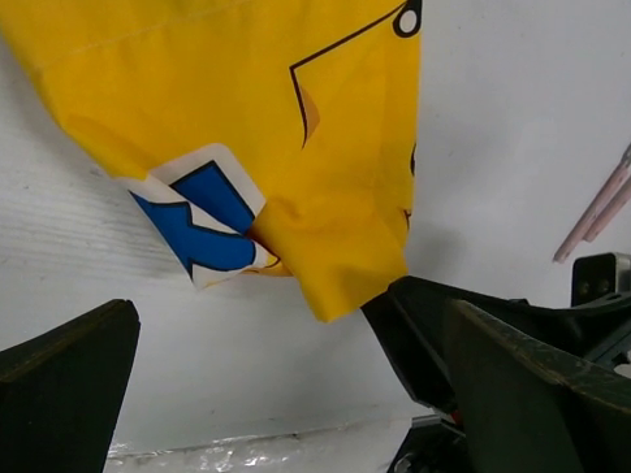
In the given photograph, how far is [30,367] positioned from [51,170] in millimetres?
141

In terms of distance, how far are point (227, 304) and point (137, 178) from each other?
11.5 centimetres

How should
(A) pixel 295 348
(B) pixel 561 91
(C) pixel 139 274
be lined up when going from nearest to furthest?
(C) pixel 139 274
(A) pixel 295 348
(B) pixel 561 91

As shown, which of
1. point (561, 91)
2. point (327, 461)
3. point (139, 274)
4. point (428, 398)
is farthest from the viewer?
point (327, 461)

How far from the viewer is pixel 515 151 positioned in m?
0.40

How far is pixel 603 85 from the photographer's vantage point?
0.43 m

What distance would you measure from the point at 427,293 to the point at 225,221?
4.03 inches

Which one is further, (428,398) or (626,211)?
(626,211)

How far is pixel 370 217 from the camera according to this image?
312 millimetres

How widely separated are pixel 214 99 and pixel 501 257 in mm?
331

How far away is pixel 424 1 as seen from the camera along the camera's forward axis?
28.5 cm

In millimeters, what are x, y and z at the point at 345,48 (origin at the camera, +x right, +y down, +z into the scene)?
(13, -83, 227)

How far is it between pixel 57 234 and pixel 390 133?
0.18m

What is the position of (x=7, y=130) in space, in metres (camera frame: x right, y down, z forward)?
(-0.119, -0.041, 0.194)

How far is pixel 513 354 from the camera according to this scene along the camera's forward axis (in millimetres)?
100

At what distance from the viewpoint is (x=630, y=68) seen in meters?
0.45

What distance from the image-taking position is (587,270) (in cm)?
32.9

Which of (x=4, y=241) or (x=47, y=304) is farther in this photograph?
(x=47, y=304)

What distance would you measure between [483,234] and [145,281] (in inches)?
11.08

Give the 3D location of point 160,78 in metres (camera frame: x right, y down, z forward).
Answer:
(-0.062, -0.063, 0.203)

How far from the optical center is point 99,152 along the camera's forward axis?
19.4 centimetres

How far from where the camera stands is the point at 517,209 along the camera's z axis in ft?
1.44

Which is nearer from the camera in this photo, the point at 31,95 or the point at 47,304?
the point at 31,95
